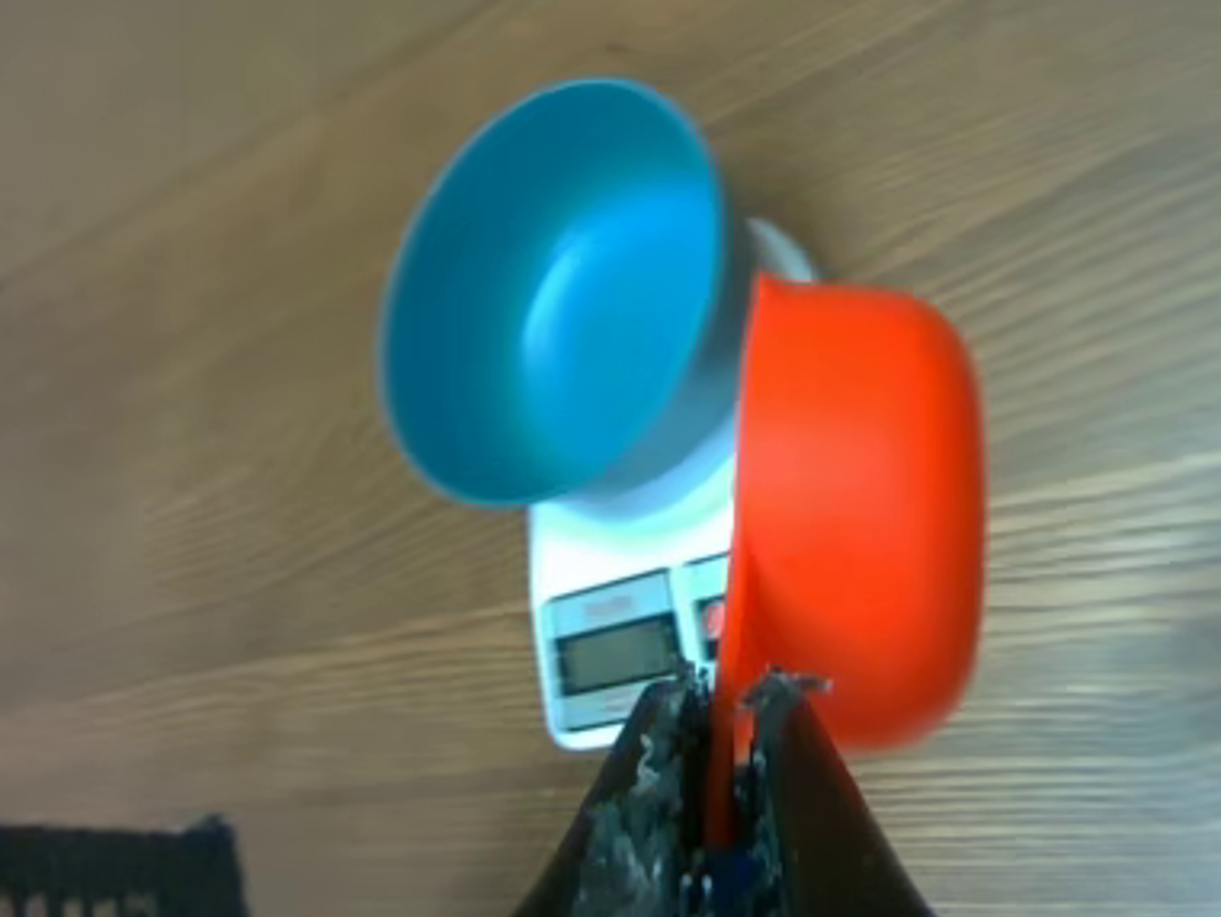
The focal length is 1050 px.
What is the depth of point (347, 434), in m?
0.59
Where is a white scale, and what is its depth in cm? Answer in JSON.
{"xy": [636, 543], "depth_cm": 42.8}
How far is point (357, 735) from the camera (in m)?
0.51
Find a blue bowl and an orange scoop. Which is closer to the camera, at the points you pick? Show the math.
Blue bowl: pixel (572, 283), depth ≈ 46.4 cm
Orange scoop: pixel (863, 463), depth ≈ 10.7 cm
Comparison: 10.7 < 46.4
Closer to the camera: orange scoop
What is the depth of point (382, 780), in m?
0.50
